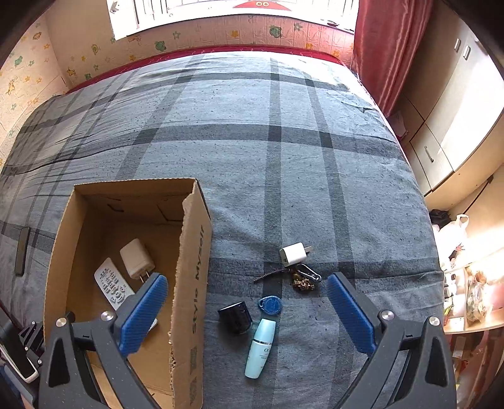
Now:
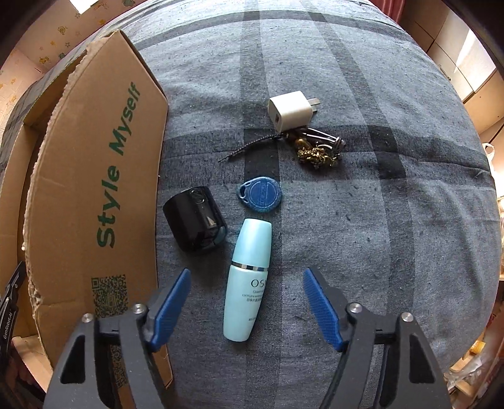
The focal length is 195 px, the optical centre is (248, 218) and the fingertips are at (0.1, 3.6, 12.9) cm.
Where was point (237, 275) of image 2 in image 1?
[255, 345]
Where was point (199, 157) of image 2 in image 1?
[236, 277]
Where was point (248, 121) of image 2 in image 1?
[267, 256]
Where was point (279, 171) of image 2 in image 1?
[282, 292]
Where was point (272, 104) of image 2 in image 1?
[283, 251]
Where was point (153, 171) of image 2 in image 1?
[205, 281]
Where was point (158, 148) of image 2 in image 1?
[207, 264]
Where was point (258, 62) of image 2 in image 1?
[277, 202]
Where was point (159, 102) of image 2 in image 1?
[209, 229]
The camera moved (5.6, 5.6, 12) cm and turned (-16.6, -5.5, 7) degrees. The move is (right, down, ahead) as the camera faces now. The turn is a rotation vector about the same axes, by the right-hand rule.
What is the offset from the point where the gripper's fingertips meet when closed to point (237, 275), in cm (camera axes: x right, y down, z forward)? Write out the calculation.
Same point in image 1: (255, 345)
Lens distortion: too large to triangulate
Depth ≈ 12.1 cm
Right of the camera ≈ -0.7 cm
Down from the camera ≈ 3.7 cm
Offset = (right, down, depth) − fingertips = (-0.7, 3.7, 12.1) − (0.1, 3.6, 12.9) = (-0.8, 0.1, -0.8) cm
Would closing now pinch that exact spot? yes
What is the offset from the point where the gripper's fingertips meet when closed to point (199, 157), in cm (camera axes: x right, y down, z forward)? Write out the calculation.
Same point in image 1: (236, 277)
Lens distortion: too large to triangulate
Depth ≈ 15.7 cm
Right of the camera ≈ -4.2 cm
Down from the camera ≈ -5.2 cm
Offset = (right, down, depth) − fingertips = (-4.2, -5.2, 15.7) − (0.1, 3.6, 12.9) = (-4.3, -8.8, 2.8) cm
Would closing now pinch that exact spot? no
